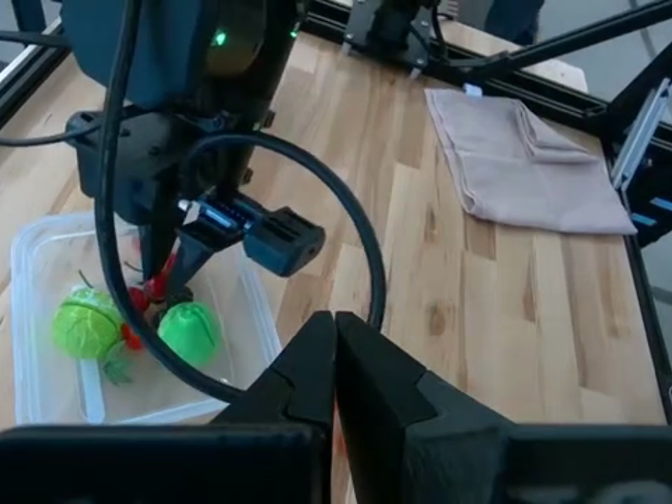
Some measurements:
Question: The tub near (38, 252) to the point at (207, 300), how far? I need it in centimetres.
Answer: 15.0 centimetres

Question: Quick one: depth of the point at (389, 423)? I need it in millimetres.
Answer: 64 millimetres

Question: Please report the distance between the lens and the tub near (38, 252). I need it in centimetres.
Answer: 36.8 centimetres

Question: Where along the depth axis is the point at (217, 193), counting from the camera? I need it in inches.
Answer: 11.1 inches

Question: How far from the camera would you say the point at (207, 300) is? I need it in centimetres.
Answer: 39.5 centimetres

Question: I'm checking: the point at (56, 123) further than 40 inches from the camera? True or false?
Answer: false

